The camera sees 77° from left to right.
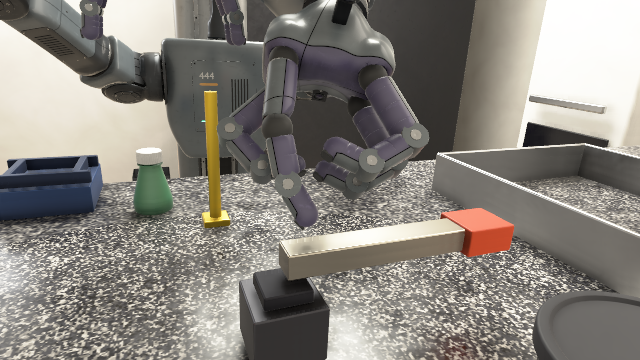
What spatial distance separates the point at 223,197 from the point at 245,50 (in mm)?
513

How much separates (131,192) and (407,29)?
2.290 metres

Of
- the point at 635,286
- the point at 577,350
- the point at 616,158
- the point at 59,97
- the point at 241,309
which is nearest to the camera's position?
the point at 577,350

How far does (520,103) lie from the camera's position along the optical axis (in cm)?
303.8

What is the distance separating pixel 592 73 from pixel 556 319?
1871mm

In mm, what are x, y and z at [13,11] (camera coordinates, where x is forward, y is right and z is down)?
(669, -510, -281)

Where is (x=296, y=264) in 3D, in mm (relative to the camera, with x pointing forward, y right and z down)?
(305, -18, 64)

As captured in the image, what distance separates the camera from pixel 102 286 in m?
0.408

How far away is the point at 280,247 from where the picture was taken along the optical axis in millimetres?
320

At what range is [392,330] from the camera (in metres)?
0.364

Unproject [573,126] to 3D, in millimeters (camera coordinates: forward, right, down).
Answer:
(1761, 1111, -234)

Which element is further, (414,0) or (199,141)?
(414,0)

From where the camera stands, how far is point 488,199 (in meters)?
0.606

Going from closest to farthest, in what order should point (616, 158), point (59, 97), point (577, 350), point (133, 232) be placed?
point (577, 350) < point (133, 232) < point (616, 158) < point (59, 97)

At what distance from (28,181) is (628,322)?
0.651 metres

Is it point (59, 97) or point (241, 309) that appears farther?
point (59, 97)

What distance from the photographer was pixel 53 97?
8.955 ft

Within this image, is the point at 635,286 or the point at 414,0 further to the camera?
the point at 414,0

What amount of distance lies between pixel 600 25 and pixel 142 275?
6.306 ft

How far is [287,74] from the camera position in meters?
0.297

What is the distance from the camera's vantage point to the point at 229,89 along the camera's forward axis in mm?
1032

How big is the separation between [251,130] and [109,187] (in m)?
0.453

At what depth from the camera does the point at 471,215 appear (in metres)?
0.386
